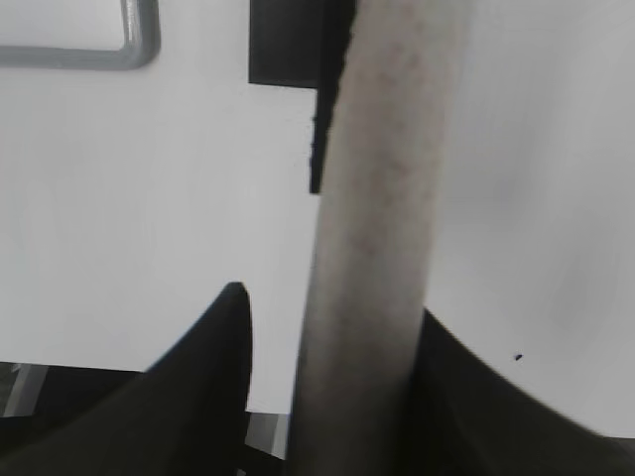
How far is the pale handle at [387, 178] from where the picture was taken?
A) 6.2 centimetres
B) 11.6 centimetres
A) 6.2 centimetres
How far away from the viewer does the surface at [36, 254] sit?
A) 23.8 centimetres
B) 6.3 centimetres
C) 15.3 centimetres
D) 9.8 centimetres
A) 23.8 centimetres
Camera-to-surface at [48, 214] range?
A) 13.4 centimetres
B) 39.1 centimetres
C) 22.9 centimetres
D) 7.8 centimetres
C) 22.9 centimetres
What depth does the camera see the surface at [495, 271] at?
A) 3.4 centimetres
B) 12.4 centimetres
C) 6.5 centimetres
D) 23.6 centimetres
D) 23.6 centimetres
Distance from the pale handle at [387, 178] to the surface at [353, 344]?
2.8 centimetres
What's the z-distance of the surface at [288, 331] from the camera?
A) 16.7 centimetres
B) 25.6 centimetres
B) 25.6 centimetres
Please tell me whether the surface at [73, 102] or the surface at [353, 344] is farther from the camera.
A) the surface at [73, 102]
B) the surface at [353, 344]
A) the surface at [73, 102]
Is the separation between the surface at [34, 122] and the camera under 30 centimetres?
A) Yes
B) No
A) Yes
